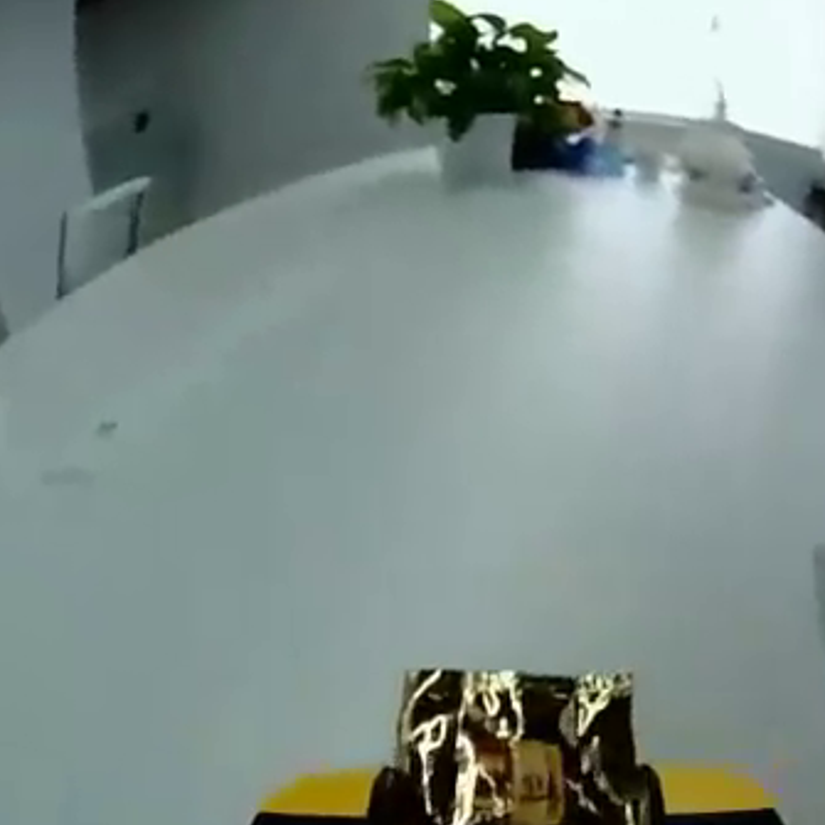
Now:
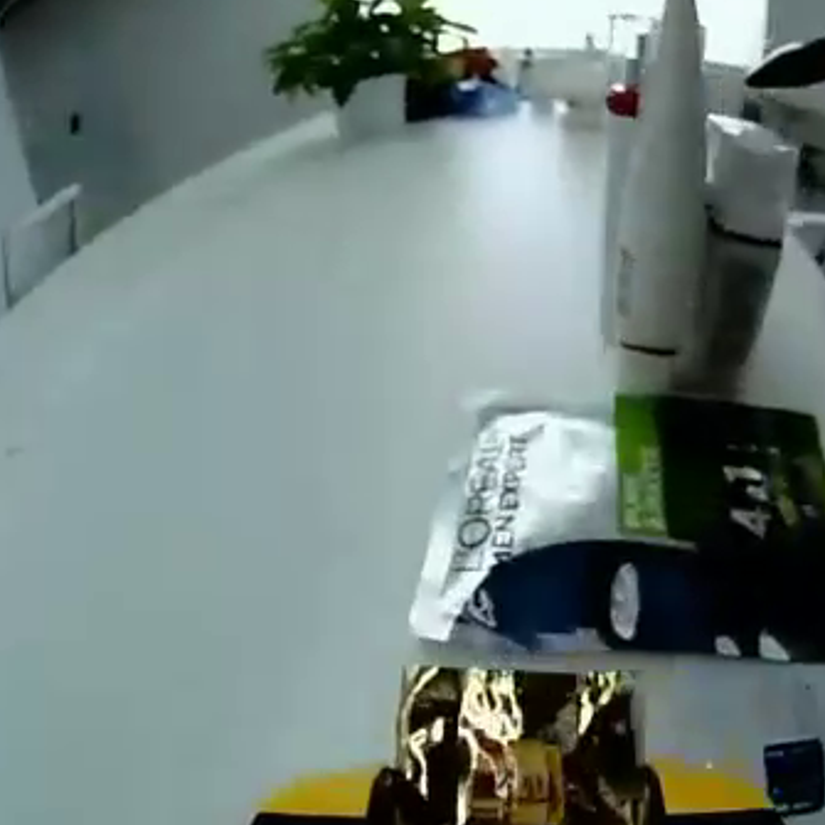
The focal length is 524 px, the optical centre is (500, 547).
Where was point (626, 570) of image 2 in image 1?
out of view
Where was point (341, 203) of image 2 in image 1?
[489, 245]
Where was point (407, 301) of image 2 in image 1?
[666, 395]
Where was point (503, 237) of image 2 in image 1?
[722, 328]
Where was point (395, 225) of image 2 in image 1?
[582, 285]
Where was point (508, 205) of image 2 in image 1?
[698, 286]
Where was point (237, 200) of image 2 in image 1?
[342, 222]
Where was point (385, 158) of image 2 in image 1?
[510, 204]
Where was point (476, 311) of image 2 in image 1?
[755, 426]
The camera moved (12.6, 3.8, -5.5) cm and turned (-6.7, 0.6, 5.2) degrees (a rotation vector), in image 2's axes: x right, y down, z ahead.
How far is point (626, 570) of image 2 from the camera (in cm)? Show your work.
Match in image 1: out of view, so can't triangulate
Estimated depth ~ 16.7 cm
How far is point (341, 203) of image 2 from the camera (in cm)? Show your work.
Match in image 1: (489, 245)
Lens distortion: too large to triangulate
Estimated depth ~ 44.7 cm
